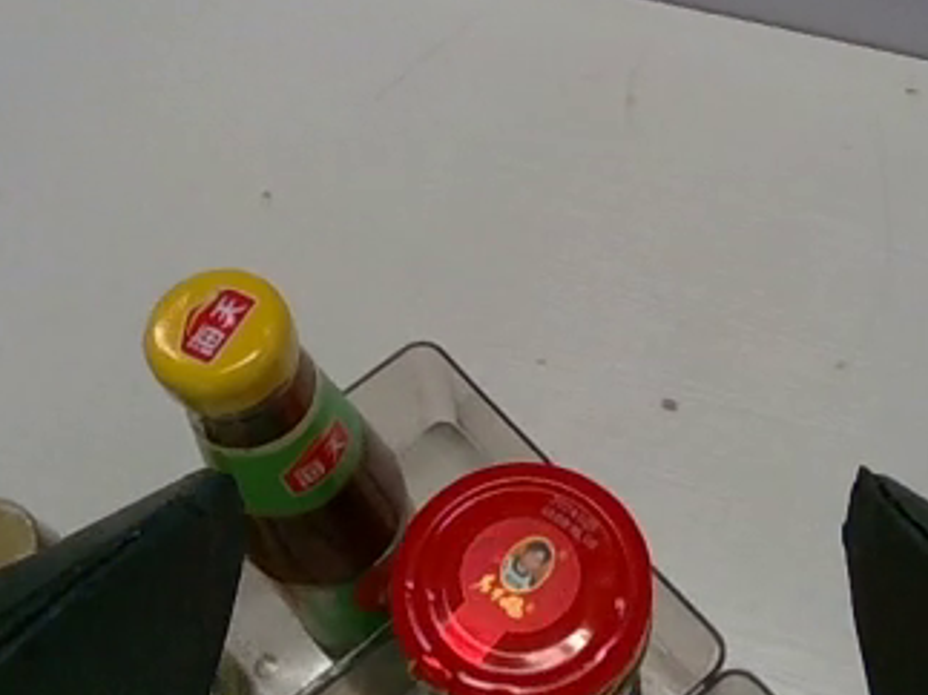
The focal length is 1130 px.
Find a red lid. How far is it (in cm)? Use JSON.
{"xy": [521, 581], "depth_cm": 27.8}
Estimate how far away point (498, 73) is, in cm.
54.4
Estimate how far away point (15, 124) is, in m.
0.531
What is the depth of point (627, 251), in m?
0.492
